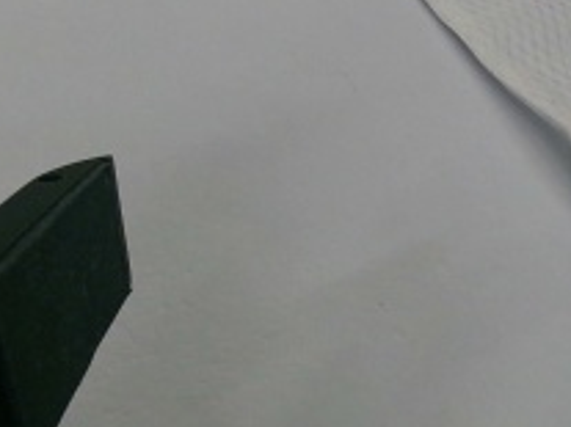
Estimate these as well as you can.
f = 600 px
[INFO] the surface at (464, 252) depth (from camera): 18.3 cm
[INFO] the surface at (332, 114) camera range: 21.1 cm
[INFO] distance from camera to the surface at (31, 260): 7.6 cm
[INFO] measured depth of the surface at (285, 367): 16.0 cm
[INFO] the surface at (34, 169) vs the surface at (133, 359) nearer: the surface at (133, 359)
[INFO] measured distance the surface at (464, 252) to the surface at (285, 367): 6.7 cm
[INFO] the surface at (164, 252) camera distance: 17.7 cm
